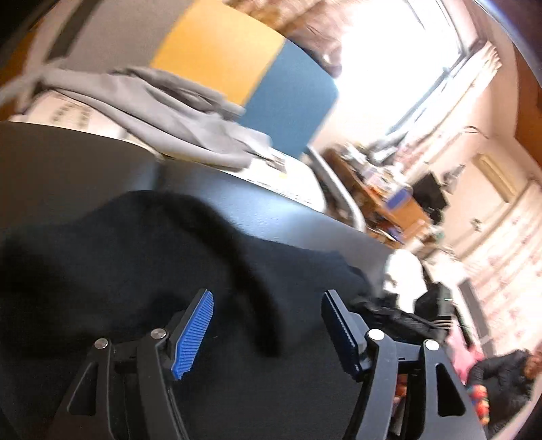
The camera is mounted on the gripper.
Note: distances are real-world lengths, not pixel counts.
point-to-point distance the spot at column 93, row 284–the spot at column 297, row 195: 60.9 cm
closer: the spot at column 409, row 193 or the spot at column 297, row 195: the spot at column 297, row 195
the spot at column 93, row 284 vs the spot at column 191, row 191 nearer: the spot at column 93, row 284
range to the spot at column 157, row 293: 12.5 cm
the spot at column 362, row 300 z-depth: 24.6 cm
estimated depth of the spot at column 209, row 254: 17.5 cm
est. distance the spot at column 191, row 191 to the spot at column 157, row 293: 14.4 cm
